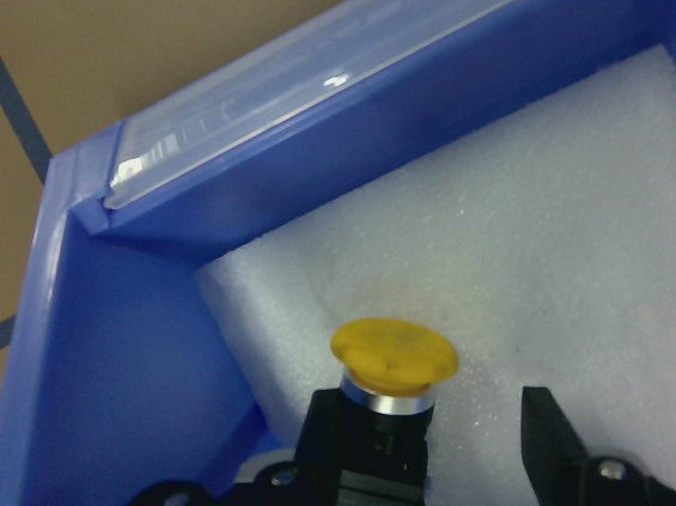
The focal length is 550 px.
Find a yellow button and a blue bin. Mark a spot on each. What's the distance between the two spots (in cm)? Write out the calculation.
Yellow button: pixel (395, 357), depth: about 15.6 cm
Blue bin: pixel (126, 392), depth: about 14.6 cm
Offset in the image plane: about 7.1 cm
Depth offset = 15.6 - 14.6 = 1.0 cm
Straight-line distance = sqrt(offset in the image plane^2 + depth offset^2) = sqrt(7.1^2 + 1.0^2) = 7.2 cm
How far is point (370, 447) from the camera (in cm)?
15.4
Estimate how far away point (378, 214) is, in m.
0.187
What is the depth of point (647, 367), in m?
0.181
